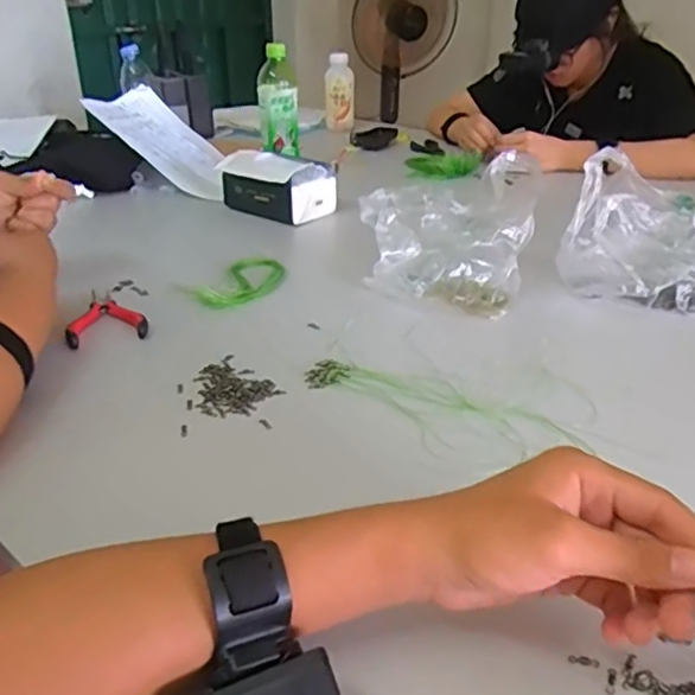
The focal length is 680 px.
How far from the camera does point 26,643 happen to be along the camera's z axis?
295mm

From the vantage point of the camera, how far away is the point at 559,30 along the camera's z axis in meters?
1.161

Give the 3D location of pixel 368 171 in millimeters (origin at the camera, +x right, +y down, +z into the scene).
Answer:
(37, -310, 1204)

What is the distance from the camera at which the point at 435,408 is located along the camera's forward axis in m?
0.549

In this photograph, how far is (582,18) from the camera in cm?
115.9

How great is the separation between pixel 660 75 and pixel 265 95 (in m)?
0.721

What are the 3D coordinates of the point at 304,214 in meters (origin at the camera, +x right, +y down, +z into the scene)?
(-0.060, -0.186, 0.952)

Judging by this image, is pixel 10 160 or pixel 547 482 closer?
pixel 547 482

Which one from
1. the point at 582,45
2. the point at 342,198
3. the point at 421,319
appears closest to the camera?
the point at 421,319

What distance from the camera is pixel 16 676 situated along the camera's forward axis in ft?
0.959

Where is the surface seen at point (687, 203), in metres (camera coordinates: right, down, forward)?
(0.353, -0.149, 0.709)

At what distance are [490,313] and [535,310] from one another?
5.3 centimetres

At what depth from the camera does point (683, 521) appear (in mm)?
312

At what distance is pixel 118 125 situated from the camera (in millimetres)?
1177

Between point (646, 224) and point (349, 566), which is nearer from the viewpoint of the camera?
point (349, 566)

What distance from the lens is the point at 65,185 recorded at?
76.6cm

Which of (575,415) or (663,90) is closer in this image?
(575,415)

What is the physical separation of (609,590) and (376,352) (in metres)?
0.330

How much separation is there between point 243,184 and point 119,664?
0.808 metres

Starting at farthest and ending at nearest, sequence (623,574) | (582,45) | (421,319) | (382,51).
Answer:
(382,51) > (582,45) > (421,319) > (623,574)

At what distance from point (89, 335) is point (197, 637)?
450 mm

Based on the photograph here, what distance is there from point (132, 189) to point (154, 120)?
0.204 meters

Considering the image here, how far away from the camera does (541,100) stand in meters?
1.451
